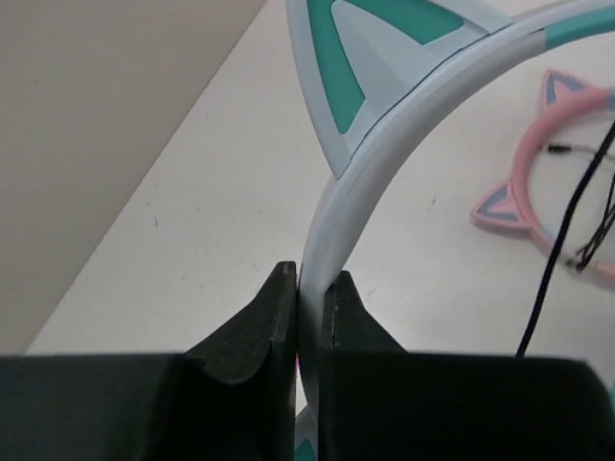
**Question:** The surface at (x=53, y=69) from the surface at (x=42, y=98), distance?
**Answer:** 2.6 centimeters.

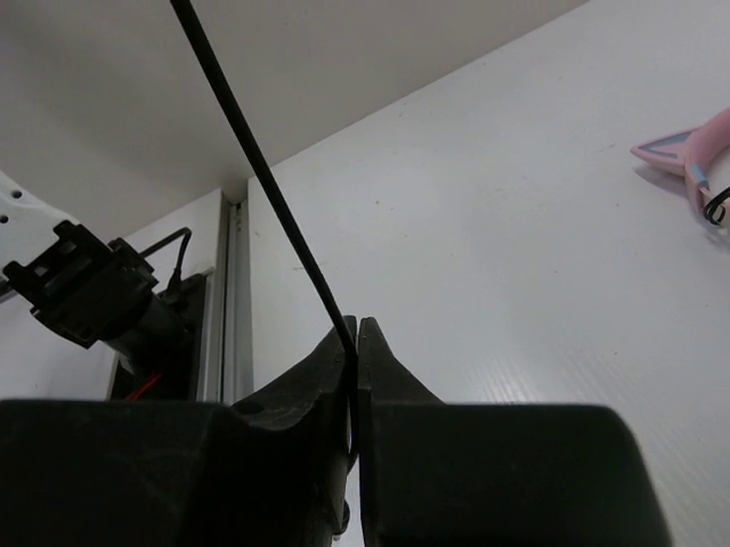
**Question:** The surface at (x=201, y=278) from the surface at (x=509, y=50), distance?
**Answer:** 50.3 centimeters.

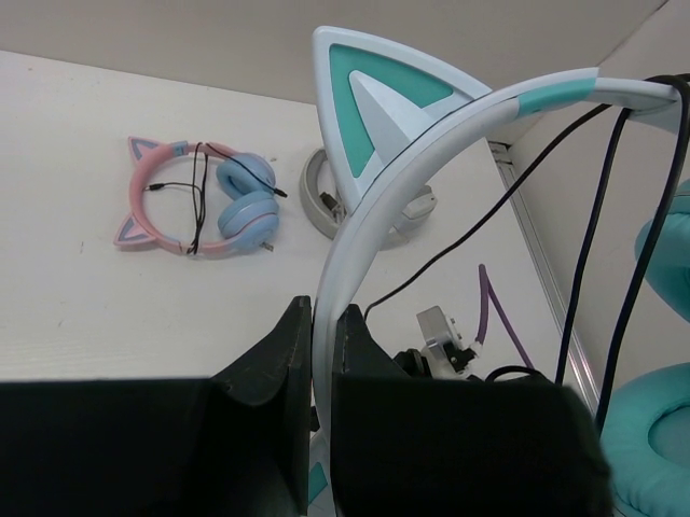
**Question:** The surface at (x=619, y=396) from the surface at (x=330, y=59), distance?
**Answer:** 16.2 centimeters.

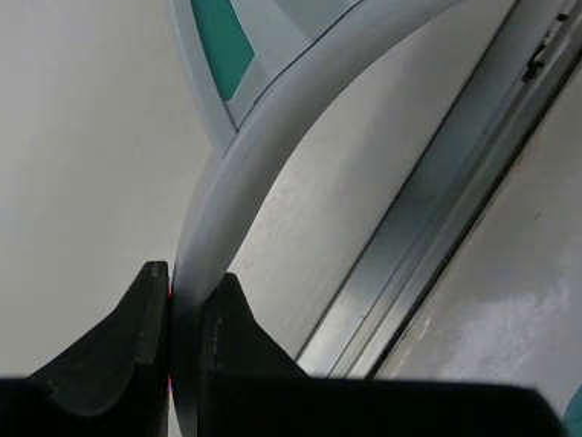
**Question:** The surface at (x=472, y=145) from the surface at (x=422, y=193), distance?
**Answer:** 3.5 centimeters.

